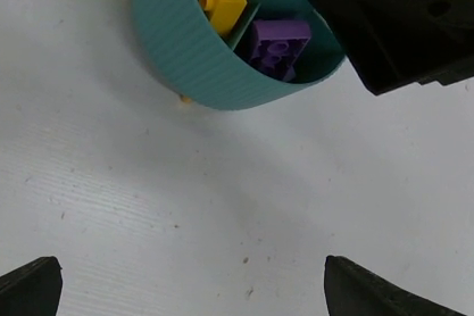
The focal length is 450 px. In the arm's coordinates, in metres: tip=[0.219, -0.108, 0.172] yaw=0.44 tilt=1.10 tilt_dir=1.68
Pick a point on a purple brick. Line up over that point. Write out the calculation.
Purple brick: at (280, 41)
Going straight down, the gripper lands at: (61, 266)
Gap right in the image ≈ 0.092 m
Gap up in the image ≈ 0.130 m
Image right, in the arm's axes = (cos(yaw), sin(yaw)) = (cos(0.44), sin(0.44)) = (0.905, 0.426)
Image up, in the arm's axes = (-sin(yaw), cos(yaw)) = (-0.426, 0.905)
Move = gap right × image right + gap up × image up = 0.092 × (0.905, 0.426) + 0.130 × (-0.426, 0.905) = (0.028, 0.157) m
Target = tip + move = (0.219, -0.108) + (0.028, 0.157) = (0.247, 0.049) m
Length of the move = √(0.028² + 0.157²) = 0.159 m
Lined up already (within 0.02 m)? 0.159 ≥ 0.02, so no
